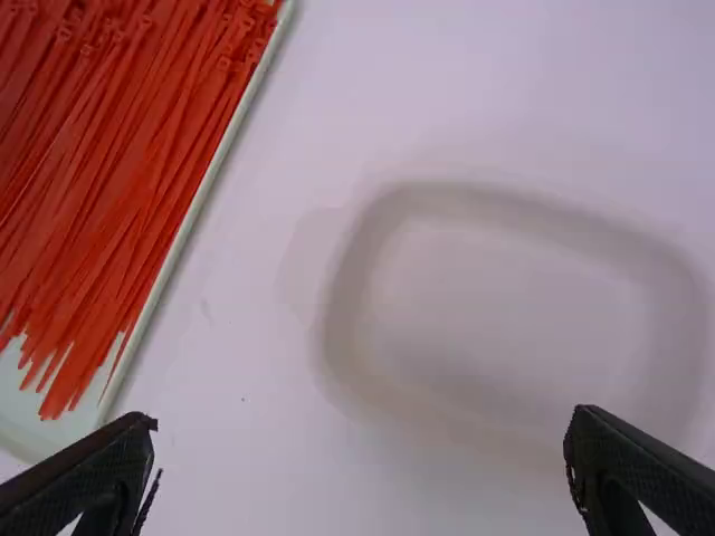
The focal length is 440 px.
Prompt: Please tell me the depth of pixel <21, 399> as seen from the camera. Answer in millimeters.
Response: Looks like 288 mm.

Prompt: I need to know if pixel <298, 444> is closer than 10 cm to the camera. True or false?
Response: False

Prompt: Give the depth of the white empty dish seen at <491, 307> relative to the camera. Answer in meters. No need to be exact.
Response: Its depth is about 0.25 m.

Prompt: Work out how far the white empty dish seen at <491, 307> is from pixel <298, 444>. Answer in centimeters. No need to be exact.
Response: Around 14 cm.

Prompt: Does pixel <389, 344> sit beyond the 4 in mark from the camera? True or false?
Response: True

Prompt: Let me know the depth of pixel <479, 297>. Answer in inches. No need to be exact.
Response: Approximately 10 in.

